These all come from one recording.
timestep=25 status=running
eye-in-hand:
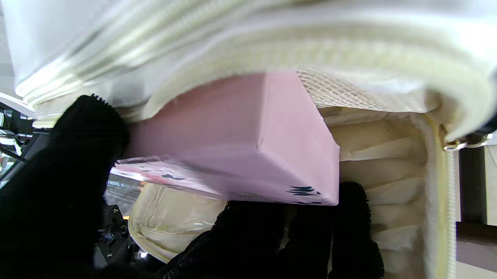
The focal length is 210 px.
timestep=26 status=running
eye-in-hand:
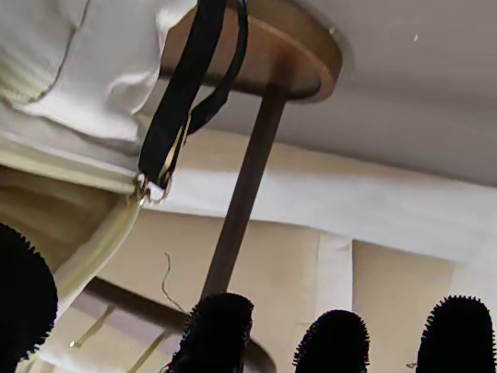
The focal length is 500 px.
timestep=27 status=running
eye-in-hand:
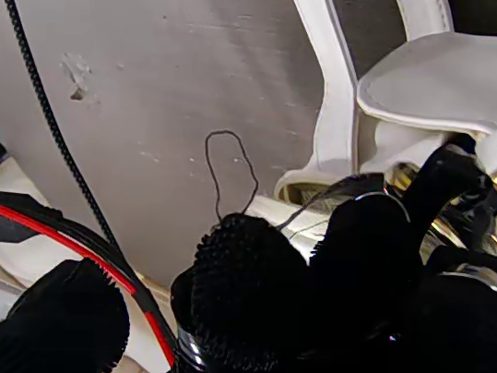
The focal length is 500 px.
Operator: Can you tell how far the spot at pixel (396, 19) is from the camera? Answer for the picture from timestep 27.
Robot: 8.6 inches, roughly.
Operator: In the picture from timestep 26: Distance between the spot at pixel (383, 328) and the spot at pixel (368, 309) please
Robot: Straight line: 0.8 inches.
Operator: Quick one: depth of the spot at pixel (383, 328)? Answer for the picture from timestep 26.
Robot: 16.9 inches, roughly.
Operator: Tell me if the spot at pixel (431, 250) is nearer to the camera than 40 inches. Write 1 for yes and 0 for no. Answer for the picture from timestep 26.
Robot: 1
